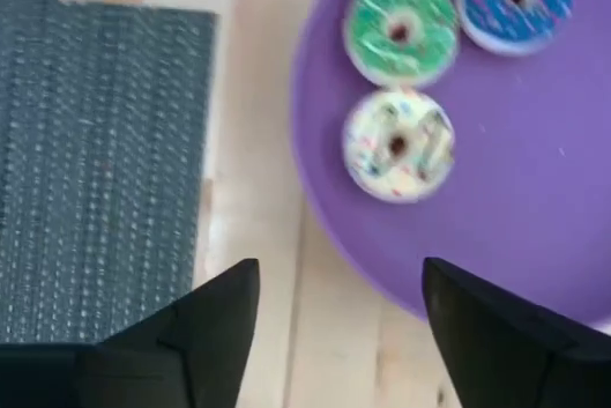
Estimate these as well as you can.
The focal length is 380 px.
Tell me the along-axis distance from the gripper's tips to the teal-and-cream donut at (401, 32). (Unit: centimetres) 7.4 cm
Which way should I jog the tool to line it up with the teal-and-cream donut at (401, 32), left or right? right
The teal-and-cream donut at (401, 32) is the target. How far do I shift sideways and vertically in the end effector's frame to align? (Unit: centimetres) 2.7 cm to the right, 7.3 cm up
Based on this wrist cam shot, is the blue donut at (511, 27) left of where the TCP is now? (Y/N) N
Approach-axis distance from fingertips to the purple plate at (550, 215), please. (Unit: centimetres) 6.1 cm
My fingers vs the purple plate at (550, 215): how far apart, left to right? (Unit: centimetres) 9.8 cm to the right
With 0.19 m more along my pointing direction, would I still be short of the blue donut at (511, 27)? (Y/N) N
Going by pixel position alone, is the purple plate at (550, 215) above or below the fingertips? above
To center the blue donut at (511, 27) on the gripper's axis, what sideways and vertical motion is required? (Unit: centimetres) 7.5 cm to the right, 7.6 cm up
